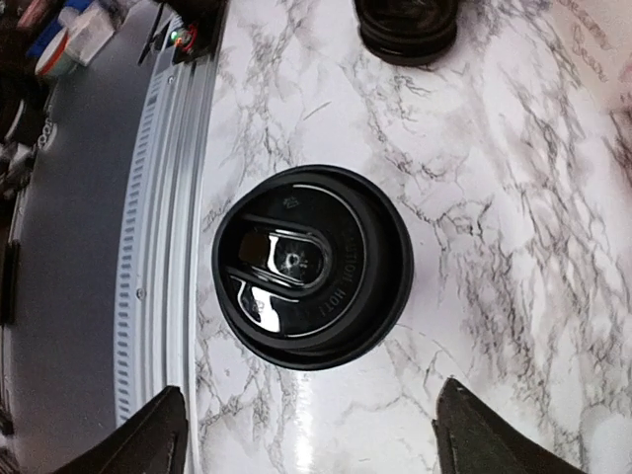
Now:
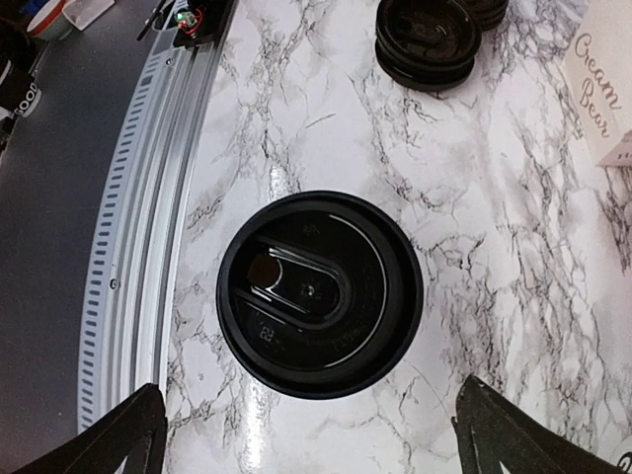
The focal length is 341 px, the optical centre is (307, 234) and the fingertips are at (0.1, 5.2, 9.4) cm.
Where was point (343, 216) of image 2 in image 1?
[319, 184]
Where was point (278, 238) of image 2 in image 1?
[262, 214]
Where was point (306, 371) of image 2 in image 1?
[297, 339]
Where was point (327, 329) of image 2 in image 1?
[312, 294]
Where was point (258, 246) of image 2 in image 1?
[244, 225]
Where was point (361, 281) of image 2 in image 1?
[342, 244]
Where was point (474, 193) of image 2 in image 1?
[476, 157]
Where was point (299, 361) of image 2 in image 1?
[290, 330]
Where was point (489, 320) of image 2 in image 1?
[507, 284]
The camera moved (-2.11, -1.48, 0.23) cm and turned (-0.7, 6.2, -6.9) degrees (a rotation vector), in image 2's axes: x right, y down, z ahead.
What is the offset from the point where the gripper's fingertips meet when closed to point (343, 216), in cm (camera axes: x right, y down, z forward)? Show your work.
Match in image 1: (319, 184)
Lens distortion: small
With the camera's turn undone = (319, 184) rotated by (0.7, -6.2, 6.9) degrees = (288, 179)
Disparity in x = 288 - 343 = -55 px
Pixels from centre = 288 - 307 = -19 px
Depth = (focal length * move right - pixels from centre * move ahead) / disparity = (341 * (-2.11) - (-19) * 0.23) / (-55) = (-719.51 - (-4.37)) / (-55) = -715.14 / (-55) = 13.0 cm
Right of the camera = (x - centre x) * depth / focal length = (343 - 307) * 13.0 / 341 = 1.4 cm
Down from the camera = (y - centre y) * depth / focal length = (216 - 234) * 13.0 / 341 = -0.7 cm
From the fingertips = (right, down, depth) - fingertips = (1.4, -0.7, 13.0) - (0.1, 5.2, 9.4) = (1.3, -5.9, 3.6) cm
Between the fingers? no
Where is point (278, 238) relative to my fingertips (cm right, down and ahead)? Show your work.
Match in image 1: (262, 214)
Lens distortion: small
With the camera's turn undone = (262, 214) rotated by (0.7, -6.2, 6.9) degrees = (227, 202)
Disparity in x = 227 - 278 = -51 px
Pixels from centre = 227 - 307 = -80 px
Depth = (focal length * move right - pixels from centre * move ahead) / disparity = (341 * (-2.11) - (-80) * 0.23) / (-51) = (-719.51 - (-18.4)) / (-51) = -701.11 / (-51) = 13.7 cm
Right of the camera = (x - centre x) * depth / focal length = (278 - 307) * 13.7 / 341 = -1.2 cm
Down from the camera = (y - centre y) * depth / focal length = (238 - 234) * 13.7 / 341 = 0.2 cm
From the fingertips = (right, down, depth) - fingertips = (-1.2, 0.2, 13.7) - (0.1, 5.2, 9.4) = (-1.3, -5.0, 4.3) cm
Between the fingers? no
